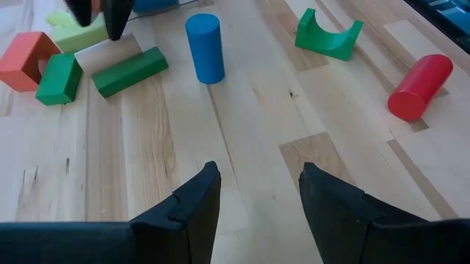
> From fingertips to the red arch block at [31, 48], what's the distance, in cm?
28.3 cm.
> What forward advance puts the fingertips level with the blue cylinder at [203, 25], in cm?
12.2 cm.
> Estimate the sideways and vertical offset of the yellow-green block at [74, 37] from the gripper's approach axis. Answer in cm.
18.8 cm left and 6.7 cm up.
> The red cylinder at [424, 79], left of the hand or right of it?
Right.
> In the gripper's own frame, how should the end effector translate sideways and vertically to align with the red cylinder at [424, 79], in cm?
15.0 cm right and 3.1 cm up.
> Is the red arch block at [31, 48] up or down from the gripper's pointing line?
Up.
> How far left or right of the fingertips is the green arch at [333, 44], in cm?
9.2 cm right.
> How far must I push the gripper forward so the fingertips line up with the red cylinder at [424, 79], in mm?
109 mm.
